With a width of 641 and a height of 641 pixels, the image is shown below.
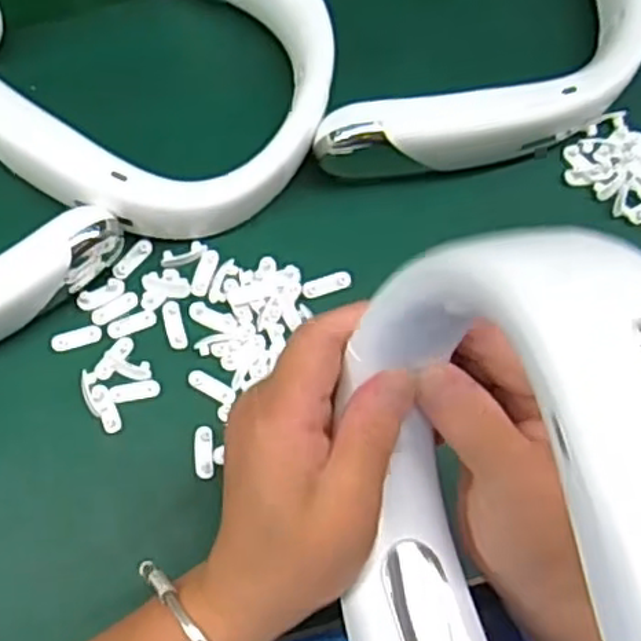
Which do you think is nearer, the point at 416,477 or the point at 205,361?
the point at 416,477

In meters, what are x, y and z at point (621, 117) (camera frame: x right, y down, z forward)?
(0.172, -0.115, 0.524)

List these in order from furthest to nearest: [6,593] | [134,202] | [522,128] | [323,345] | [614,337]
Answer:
[522,128] → [134,202] → [6,593] → [323,345] → [614,337]

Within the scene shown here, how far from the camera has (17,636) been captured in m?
0.381

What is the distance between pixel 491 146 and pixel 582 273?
29.1 cm

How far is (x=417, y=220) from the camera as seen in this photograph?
0.503m

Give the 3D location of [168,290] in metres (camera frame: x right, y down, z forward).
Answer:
(-0.087, -0.017, 0.452)

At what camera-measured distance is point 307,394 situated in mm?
286

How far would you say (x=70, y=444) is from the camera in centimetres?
41.6

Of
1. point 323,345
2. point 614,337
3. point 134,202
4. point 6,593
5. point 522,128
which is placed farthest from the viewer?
point 522,128

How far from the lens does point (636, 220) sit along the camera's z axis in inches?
20.04

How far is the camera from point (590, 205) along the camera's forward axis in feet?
1.676

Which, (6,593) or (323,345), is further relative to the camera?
(6,593)

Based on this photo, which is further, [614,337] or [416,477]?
[416,477]

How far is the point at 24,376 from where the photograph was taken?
0.424 meters

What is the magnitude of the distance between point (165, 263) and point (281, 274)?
2.61 inches

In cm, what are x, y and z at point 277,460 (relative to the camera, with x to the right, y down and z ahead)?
(-1.5, 4.9, 27.7)

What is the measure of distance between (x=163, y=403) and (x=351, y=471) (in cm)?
17.8

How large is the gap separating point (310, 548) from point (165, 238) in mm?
237

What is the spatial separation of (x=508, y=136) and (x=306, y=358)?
9.57 inches

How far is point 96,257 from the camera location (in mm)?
442

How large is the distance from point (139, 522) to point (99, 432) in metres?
0.054

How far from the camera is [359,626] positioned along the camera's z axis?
0.991 feet
